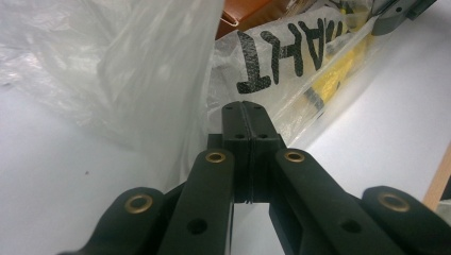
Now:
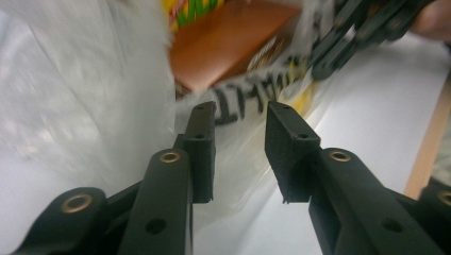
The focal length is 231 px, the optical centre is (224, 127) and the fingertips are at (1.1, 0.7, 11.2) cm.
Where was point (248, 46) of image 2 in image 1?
out of view
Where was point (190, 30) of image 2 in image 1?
out of view
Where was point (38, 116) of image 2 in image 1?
[22, 35]
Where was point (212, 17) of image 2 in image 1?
out of view
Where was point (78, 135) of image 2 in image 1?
[73, 64]
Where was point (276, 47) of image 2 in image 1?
out of view
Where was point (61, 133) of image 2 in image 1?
[52, 60]
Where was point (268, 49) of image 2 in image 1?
out of view
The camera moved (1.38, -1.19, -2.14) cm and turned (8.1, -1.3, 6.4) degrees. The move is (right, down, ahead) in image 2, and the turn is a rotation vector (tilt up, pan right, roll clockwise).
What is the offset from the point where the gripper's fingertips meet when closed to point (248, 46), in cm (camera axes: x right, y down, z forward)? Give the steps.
Same point in image 1: out of view, so can't triangulate
Estimated depth ≈ 16.3 cm
Right of the camera = (x − centre x) × depth / focal length = (248 − 224) × 16.3 / 231 = 1.7 cm
Down from the camera = (y − centre y) × depth / focal length = (46 − 127) × 16.3 / 231 = -5.7 cm
Offset = (right, down, depth) − fingertips = (1.7, -5.7, 16.3) − (1.1, 0.7, 11.2) = (0.6, -6.4, 5.1) cm
Between the fingers? no
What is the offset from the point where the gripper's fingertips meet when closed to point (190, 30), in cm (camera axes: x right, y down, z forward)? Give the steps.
Same point in image 1: out of view, so can't triangulate
Estimated depth ≈ 16.2 cm
Right of the camera = (x − centre x) × depth / focal length = (190 − 224) × 16.2 / 231 = -2.4 cm
Down from the camera = (y − centre y) × depth / focal length = (30 − 127) × 16.2 / 231 = -6.8 cm
Offset = (right, down, depth) − fingertips = (-2.4, -6.8, 16.2) − (1.1, 0.7, 11.2) = (-3.5, -7.5, 5.0) cm
Between the fingers? no
